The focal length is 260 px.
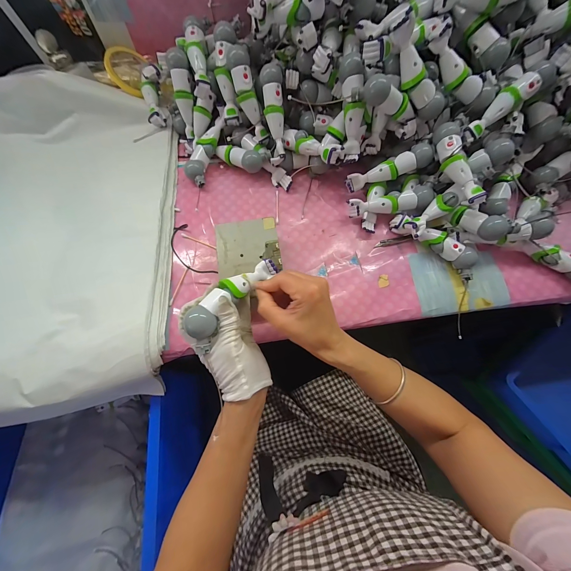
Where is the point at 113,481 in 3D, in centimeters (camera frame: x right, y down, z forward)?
(-39.6, 45.1, 58.9)

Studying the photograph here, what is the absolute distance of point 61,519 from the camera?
0.568 meters

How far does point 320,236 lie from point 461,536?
0.378 meters

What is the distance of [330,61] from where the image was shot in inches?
15.03

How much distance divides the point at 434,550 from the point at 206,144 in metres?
0.584

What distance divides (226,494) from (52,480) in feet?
2.004

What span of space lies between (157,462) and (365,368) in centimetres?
33.8

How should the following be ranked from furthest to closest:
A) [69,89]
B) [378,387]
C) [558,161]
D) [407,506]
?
[69,89]
[558,161]
[378,387]
[407,506]

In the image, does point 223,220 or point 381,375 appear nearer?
point 381,375

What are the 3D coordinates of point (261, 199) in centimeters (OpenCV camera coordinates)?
(-4.5, -15.8, 47.1)

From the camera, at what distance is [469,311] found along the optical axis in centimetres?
40.6

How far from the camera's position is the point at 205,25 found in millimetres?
451

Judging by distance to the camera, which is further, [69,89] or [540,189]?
[69,89]

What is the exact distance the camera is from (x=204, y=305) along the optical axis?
28.8 centimetres

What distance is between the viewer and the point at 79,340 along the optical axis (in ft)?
1.215

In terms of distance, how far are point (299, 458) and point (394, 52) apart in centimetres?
65.9

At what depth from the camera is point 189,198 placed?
0.470 meters

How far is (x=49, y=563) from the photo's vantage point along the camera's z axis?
1.780 ft

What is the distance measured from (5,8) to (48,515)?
101.4 centimetres

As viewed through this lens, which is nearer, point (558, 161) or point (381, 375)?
point (381, 375)

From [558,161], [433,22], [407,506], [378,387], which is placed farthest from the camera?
[558,161]

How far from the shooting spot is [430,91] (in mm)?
376

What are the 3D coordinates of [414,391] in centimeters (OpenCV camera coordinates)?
(15.6, 12.8, 31.0)
